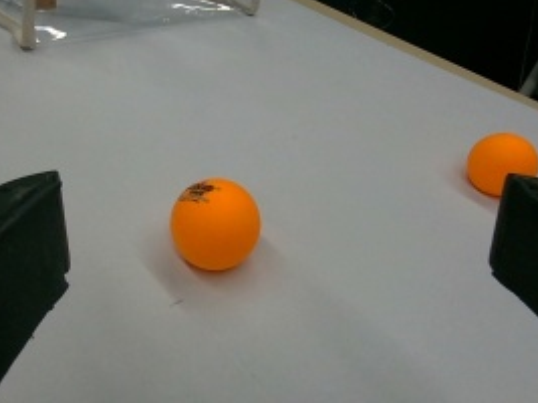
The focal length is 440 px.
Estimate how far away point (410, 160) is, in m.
0.300
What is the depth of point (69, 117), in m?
0.273
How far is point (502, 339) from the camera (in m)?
0.195
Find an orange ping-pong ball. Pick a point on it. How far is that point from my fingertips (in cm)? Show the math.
Where the fingertips would meet: at (275, 186), depth ≈ 11.2 cm
Orange ping-pong ball: at (216, 212), depth ≈ 17.8 cm
Forward = object depth - fingertip depth = 17.8 - 11.2 = 6.6 cm
Right of the fingertips ≈ -1.9 cm
Down from the fingertips ≈ 1.5 cm
Total distance = √(forward² + right² + down²) = √(6.6² + (-1.9)² + 1.5²) = 7.0 cm
